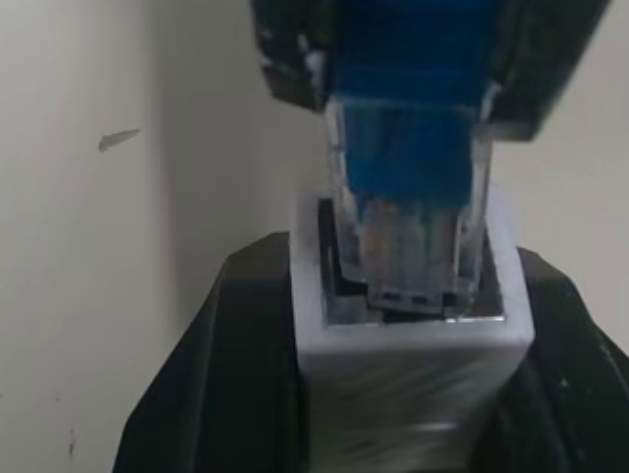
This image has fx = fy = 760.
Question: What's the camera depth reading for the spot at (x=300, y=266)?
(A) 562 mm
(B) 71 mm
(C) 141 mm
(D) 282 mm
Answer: (B) 71 mm

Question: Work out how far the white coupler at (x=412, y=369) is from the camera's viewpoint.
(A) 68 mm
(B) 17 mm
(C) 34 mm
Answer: (A) 68 mm

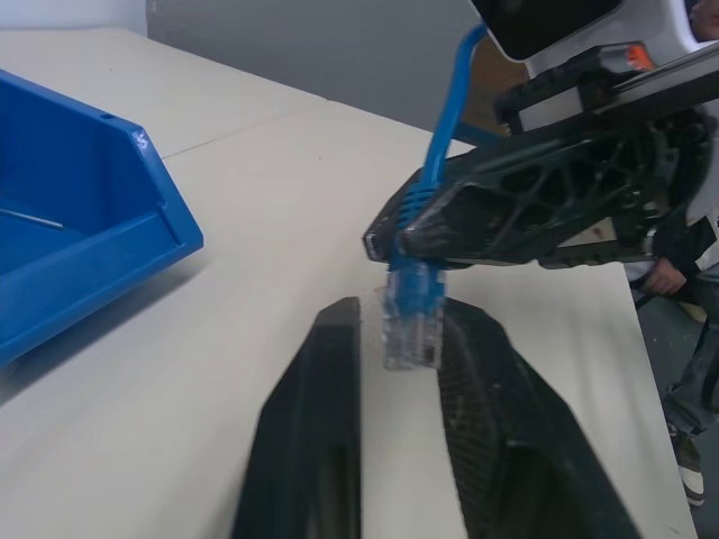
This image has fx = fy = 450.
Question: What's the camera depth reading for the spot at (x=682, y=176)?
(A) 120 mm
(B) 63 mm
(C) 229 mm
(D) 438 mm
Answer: (A) 120 mm

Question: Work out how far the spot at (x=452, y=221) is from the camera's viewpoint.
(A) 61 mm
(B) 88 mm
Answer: (B) 88 mm

